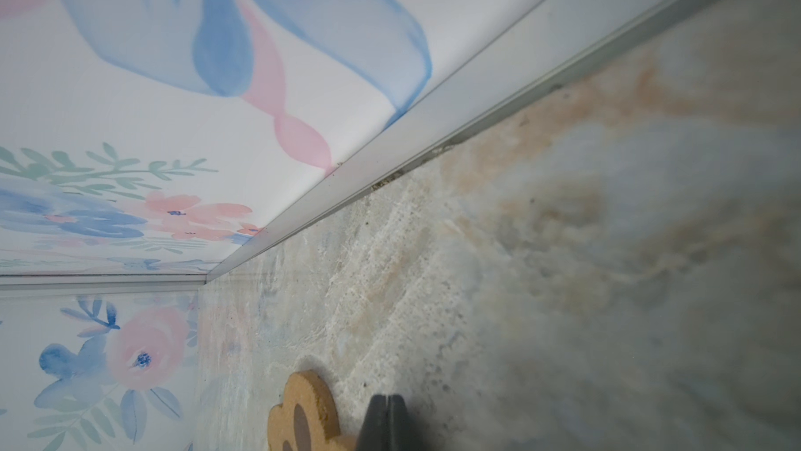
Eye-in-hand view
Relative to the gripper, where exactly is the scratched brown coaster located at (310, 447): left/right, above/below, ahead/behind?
It needs 3.3 cm to the left, 5.1 cm down and 2.0 cm forward.
